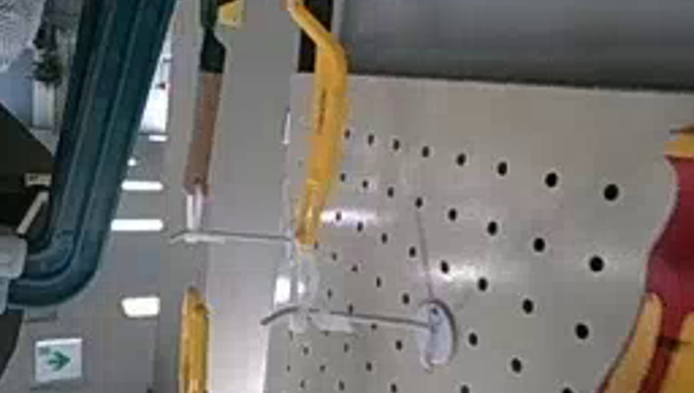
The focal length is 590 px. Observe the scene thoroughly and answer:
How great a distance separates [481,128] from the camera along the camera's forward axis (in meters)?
0.295

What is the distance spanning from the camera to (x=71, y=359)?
2695 millimetres

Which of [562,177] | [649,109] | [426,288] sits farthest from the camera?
[426,288]

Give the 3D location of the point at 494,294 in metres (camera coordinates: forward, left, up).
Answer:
(0.286, -0.070, -0.047)

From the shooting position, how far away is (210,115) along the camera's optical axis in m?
0.411

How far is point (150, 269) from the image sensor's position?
10.045 feet

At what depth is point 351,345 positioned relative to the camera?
398mm

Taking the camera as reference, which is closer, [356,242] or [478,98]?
[478,98]

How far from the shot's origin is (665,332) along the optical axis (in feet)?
0.385

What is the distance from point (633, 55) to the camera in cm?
26.0

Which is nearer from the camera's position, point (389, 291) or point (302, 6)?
point (302, 6)

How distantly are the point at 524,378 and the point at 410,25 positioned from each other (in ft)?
0.771

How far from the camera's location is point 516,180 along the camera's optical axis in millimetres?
275

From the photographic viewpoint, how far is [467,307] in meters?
0.302

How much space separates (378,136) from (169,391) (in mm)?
2578

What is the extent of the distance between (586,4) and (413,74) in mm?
130

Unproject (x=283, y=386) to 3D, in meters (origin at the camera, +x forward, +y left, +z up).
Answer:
(0.494, 0.055, -0.162)

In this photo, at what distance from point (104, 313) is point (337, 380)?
2.768 metres

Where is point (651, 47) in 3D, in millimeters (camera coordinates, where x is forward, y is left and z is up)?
(253, -125, 62)

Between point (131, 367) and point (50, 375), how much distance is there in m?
0.369

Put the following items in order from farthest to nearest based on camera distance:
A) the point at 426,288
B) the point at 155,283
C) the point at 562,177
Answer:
the point at 155,283, the point at 426,288, the point at 562,177

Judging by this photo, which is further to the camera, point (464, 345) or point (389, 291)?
point (389, 291)

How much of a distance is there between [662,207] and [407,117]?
0.520 ft
